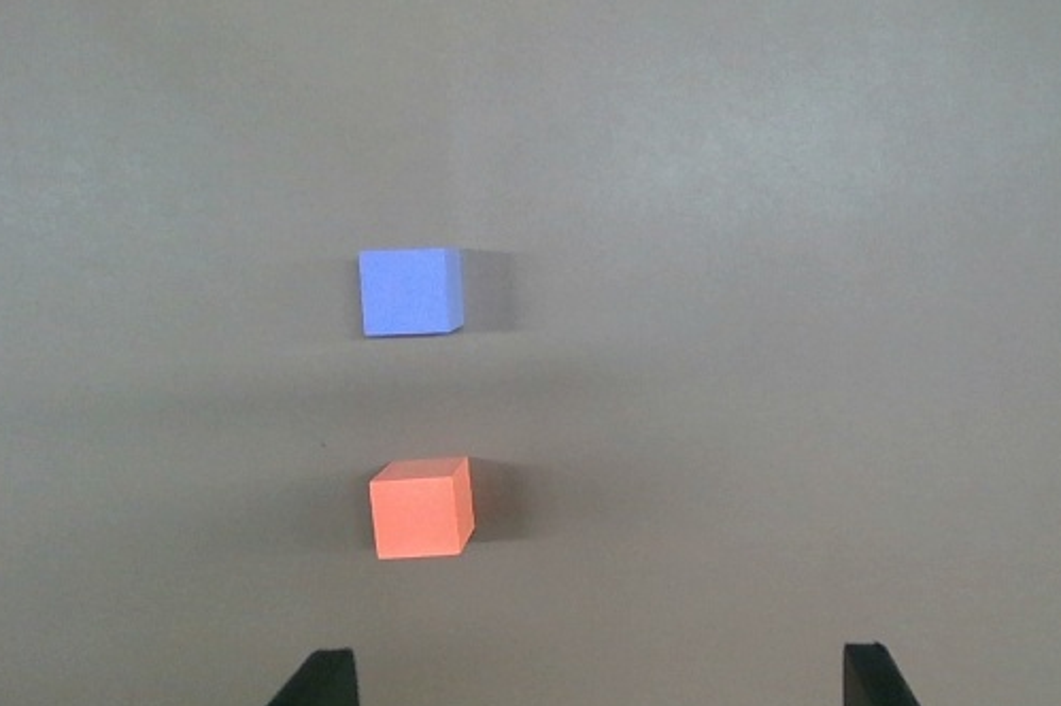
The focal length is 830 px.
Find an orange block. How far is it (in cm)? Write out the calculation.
Position in the image: (422, 509)
Endpoints: (369, 512), (473, 504)
Size in pixels = sqrt((473 - 369)^2 + (512 - 504)^2) = 104 px
Physical size: about 7.6 cm
Distance = focal length * physical size / size in pixels = 830 * 7.6 / 104 = 60.7 cm
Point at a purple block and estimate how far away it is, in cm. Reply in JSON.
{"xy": [411, 292], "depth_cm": 58.2}
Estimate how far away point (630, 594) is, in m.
0.684
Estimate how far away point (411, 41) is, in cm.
61.5
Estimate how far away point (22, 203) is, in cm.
62.7
